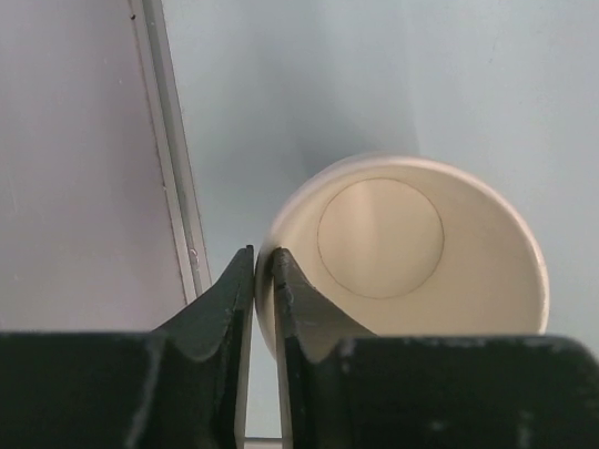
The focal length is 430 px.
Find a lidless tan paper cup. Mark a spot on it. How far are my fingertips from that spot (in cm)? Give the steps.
Where the fingertips would meet: at (262, 259), depth ≈ 14.9 cm
Lidless tan paper cup: at (405, 241), depth ≈ 19.4 cm
Ahead = object depth - fingertip depth = 19.4 - 14.9 = 4.5 cm
Right of the fingertips ≈ 6.3 cm
Down from the fingertips ≈ -0.3 cm
Straight-line distance = √(ahead² + right² + down²) = √(4.5² + 6.3² + (-0.3)²) = 7.7 cm
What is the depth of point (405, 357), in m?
0.033
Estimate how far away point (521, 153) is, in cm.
25.6
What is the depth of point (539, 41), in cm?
24.5
